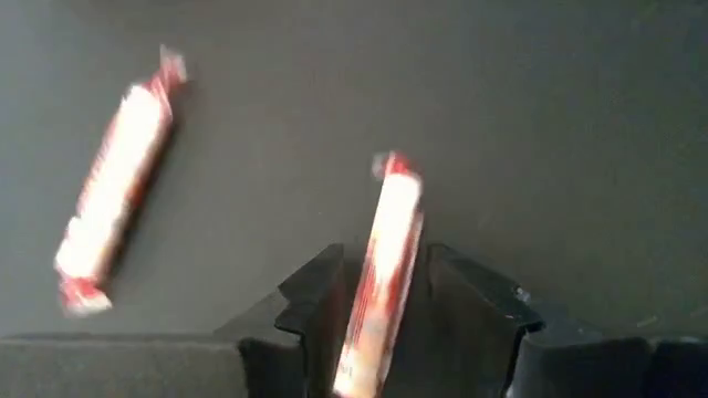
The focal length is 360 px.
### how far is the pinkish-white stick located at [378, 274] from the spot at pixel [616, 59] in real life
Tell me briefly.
Roughly 10.9 centimetres.

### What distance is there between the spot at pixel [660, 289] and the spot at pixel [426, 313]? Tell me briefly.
6.8 centimetres

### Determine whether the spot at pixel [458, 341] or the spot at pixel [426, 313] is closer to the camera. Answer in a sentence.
The spot at pixel [458, 341] is the nearer one.

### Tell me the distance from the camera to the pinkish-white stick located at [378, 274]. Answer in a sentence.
It's 10.2 centimetres away.

